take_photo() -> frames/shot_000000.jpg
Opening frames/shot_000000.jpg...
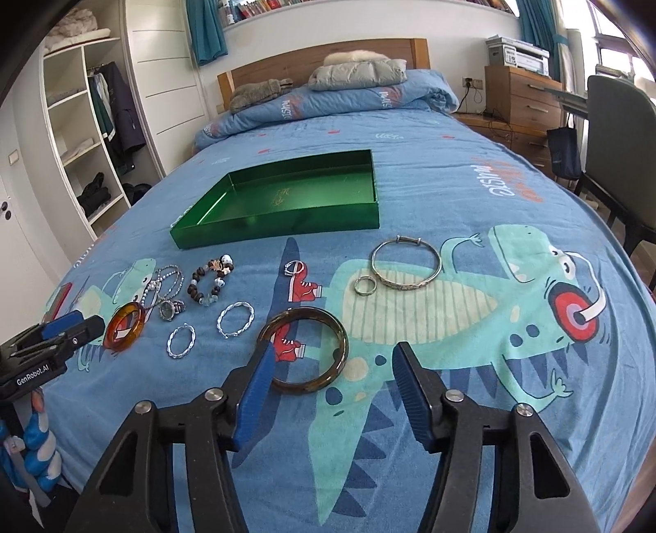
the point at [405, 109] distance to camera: 109 centimeters.
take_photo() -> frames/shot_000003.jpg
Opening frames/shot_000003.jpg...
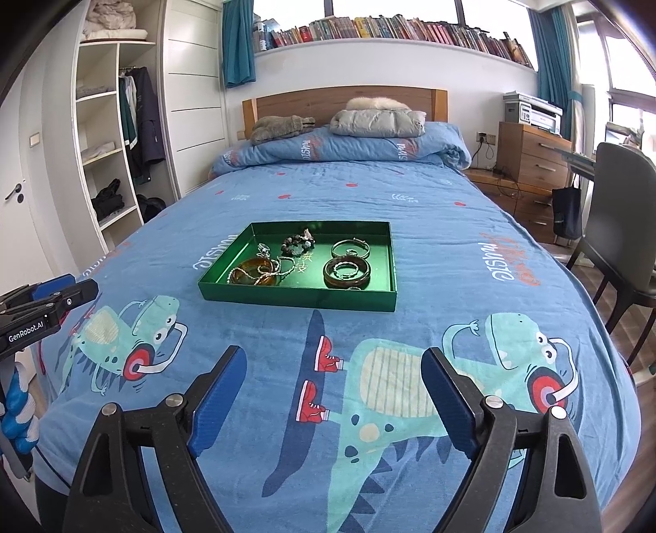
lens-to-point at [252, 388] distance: 25 centimeters.
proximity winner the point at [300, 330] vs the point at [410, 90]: The point at [300, 330].
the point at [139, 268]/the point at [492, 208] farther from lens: The point at [492, 208].
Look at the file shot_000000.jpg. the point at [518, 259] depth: 21 centimeters.
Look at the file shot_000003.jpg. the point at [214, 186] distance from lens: 112 centimeters.
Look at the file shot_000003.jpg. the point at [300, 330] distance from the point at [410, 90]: 184 centimeters.
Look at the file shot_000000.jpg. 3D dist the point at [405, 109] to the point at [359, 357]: 138 centimeters.
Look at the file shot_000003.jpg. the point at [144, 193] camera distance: 137 centimeters.
